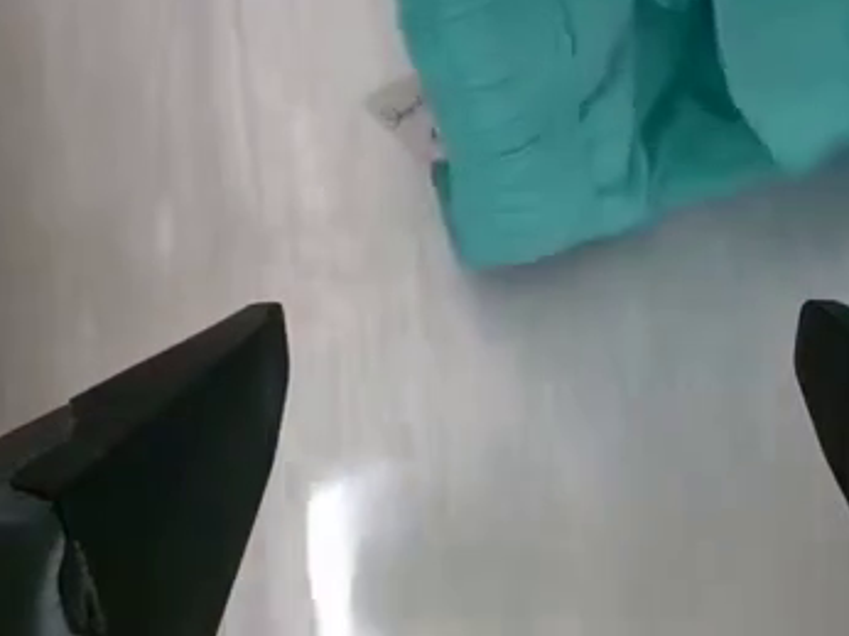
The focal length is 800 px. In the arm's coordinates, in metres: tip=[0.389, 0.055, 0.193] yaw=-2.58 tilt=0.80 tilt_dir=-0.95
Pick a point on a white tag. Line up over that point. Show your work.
White tag: at (398, 106)
Going straight down, the gripper lands at: (533, 492)
Offset right in the picture ≈ -0.052 m
Offset up in the picture ≈ 0.154 m
Picture right, in the arm's axes = (cos(yaw), sin(yaw)) = (cos(-2.58), sin(-2.58)) = (-0.846, -0.533)
Picture up, in the arm's axes = (-sin(yaw), cos(yaw)) = (0.533, -0.846)
Move = offset right × picture right + offset up × picture up = -0.052 × (-0.846, -0.533) + 0.154 × (0.533, -0.846) = (0.126, -0.103) m
Target = tip + move = (0.389, 0.055) + (0.126, -0.103) = (0.515, -0.048) m
Distance to move = √(0.126² + (-0.103)²) = 0.163 m
Lined up before the move (within 0.02 m)? 0.163 ≥ 0.02, so no
